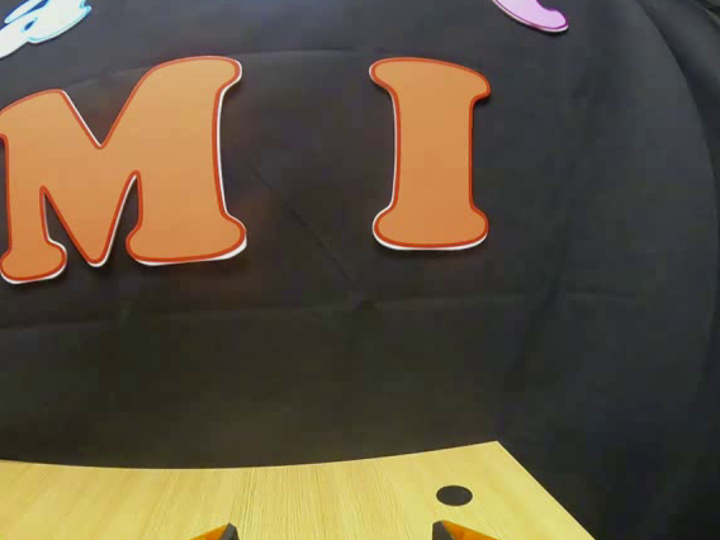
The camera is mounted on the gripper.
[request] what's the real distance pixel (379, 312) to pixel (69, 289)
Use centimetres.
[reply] About 42 cm
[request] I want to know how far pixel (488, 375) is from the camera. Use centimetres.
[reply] About 60 cm
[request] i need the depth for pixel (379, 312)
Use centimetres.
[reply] About 54 cm
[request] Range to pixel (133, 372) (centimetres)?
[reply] About 48 cm
